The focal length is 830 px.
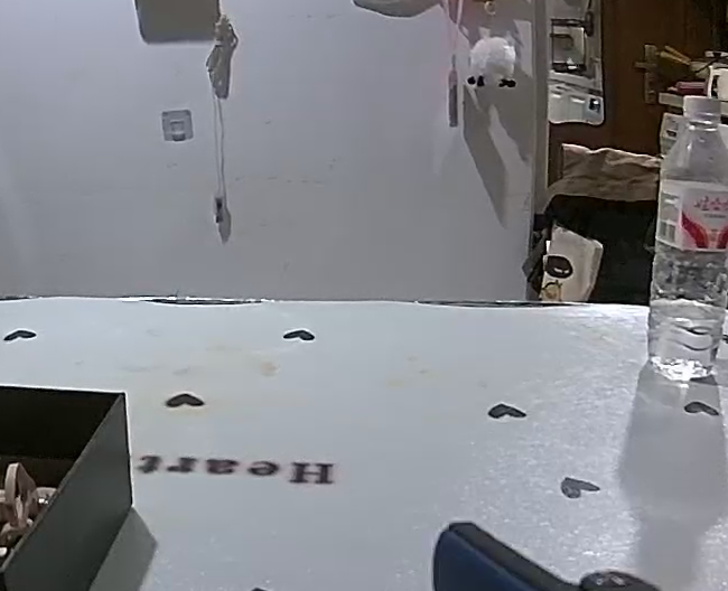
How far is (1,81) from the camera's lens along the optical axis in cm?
143.9

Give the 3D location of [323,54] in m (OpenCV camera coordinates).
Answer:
(-0.062, -0.431, 1.454)

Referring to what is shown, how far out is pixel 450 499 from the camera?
1.543ft

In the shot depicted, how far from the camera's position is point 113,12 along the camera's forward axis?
1417mm

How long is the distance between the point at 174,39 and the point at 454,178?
22.32 inches

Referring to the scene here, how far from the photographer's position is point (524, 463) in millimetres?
512

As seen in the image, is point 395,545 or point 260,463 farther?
point 260,463

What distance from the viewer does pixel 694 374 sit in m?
0.658

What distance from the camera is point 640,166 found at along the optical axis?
144.0 centimetres

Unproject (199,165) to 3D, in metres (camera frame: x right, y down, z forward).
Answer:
(-0.297, -0.242, 1.502)

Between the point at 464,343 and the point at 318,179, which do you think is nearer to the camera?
the point at 464,343

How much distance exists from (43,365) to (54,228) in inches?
37.33

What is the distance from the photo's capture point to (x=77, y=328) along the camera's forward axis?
741 millimetres

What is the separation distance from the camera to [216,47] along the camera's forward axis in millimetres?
1445

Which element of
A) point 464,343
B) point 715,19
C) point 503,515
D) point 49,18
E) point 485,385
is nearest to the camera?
point 503,515

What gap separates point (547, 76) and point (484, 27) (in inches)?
5.92

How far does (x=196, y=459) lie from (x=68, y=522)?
0.170m

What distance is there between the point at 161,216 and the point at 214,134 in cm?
18.4

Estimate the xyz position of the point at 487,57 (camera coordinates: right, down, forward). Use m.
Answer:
(0.230, -0.415, 1.425)

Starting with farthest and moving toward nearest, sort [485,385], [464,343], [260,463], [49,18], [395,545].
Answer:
[49,18] → [464,343] → [485,385] → [260,463] → [395,545]

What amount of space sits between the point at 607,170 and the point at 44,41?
3.458 ft

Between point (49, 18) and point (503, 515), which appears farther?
point (49, 18)

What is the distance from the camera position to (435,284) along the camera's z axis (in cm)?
156.0
